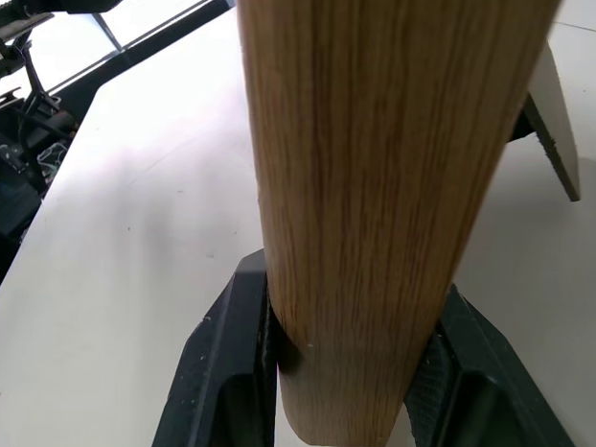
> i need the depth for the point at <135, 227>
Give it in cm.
26.0 centimeters
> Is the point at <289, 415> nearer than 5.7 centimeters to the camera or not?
no
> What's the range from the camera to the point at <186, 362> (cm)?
6.0 centimeters
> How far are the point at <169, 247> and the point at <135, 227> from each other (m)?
0.051 meters
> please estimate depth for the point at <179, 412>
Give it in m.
0.056 meters
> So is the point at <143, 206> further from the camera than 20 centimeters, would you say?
yes
